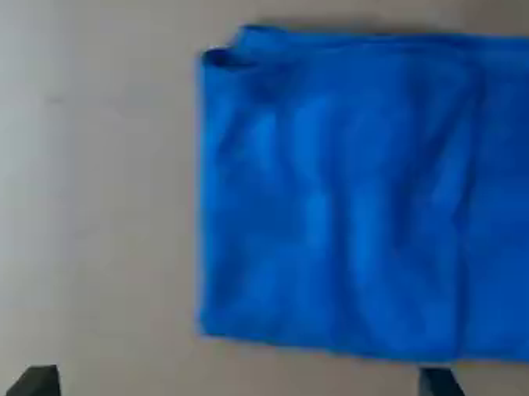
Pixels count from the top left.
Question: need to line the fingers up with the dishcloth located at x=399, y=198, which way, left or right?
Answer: Right, that's it.

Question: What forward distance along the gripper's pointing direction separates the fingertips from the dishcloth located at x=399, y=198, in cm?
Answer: Around 10.5cm to go.

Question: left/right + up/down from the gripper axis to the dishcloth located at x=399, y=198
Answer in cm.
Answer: It's 6.0cm right and 2.7cm up in the gripper's frame.

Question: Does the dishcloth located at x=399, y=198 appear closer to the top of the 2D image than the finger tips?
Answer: Yes.

